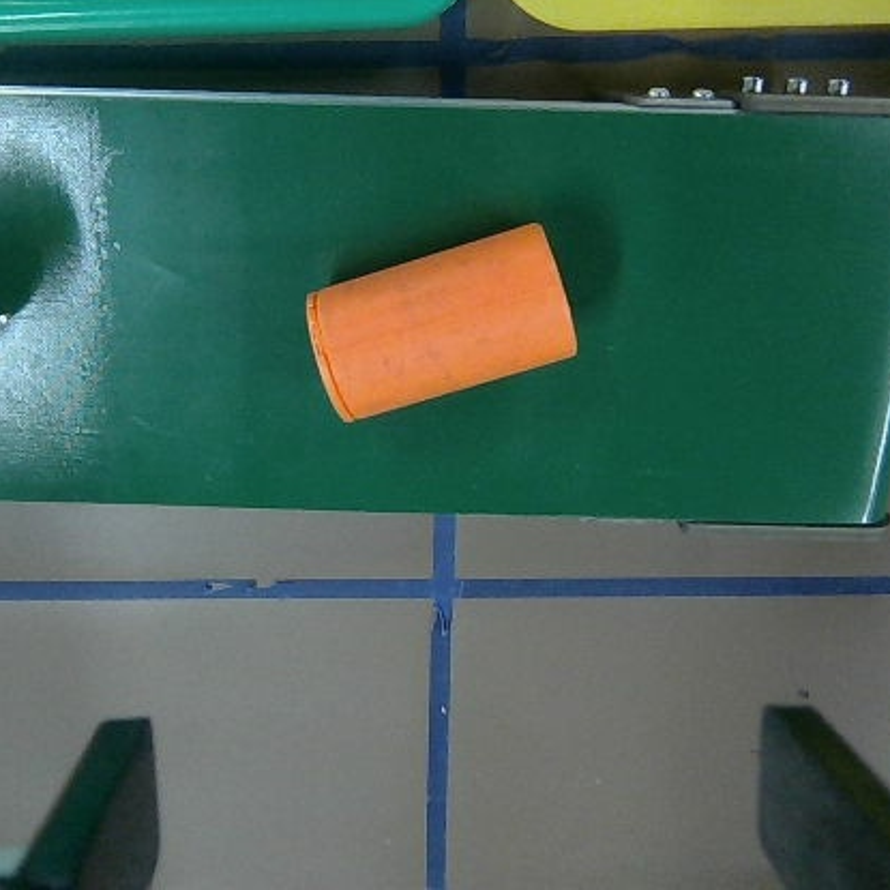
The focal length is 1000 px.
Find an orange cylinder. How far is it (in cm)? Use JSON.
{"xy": [466, 316], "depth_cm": 32.2}
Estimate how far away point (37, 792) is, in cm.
51.2
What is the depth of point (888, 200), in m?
0.336
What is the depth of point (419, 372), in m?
0.325
